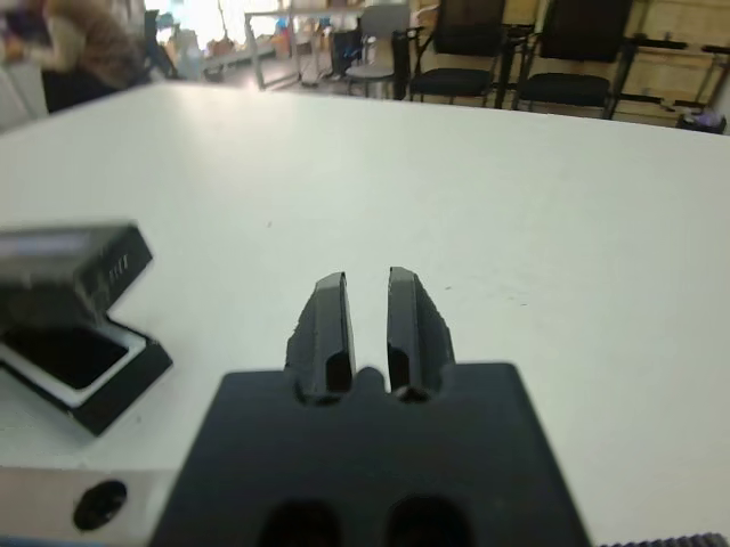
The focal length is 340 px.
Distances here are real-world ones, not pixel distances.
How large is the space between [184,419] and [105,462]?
0.119 feet

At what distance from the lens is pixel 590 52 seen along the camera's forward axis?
6.281 ft

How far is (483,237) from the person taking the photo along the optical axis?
0.270m

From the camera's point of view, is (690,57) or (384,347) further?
(690,57)

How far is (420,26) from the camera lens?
2.277m

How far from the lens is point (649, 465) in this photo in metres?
0.142

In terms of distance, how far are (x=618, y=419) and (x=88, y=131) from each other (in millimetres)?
780

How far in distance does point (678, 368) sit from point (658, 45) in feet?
8.755

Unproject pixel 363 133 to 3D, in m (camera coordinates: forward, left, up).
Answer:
(0.462, 0.019, 0.217)

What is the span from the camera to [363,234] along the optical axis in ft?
0.925

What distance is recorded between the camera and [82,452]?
0.518 feet

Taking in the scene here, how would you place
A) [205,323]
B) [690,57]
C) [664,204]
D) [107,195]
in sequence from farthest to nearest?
[690,57] > [107,195] > [664,204] > [205,323]

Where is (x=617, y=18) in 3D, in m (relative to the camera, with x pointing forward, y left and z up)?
(1.782, -1.310, 1.492)

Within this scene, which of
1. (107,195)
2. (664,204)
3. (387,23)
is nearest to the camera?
(664,204)

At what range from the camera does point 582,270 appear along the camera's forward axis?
23.5 cm

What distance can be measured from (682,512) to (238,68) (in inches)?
174.75

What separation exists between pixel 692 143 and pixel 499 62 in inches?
81.55

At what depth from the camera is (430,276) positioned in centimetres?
23.9

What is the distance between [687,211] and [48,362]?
46.2 cm

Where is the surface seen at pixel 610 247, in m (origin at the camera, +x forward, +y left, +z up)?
(0.252, -0.174, 0.033)

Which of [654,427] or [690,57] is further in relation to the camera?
[690,57]

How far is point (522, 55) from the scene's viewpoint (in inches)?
79.75

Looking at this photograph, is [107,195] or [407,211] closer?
[407,211]
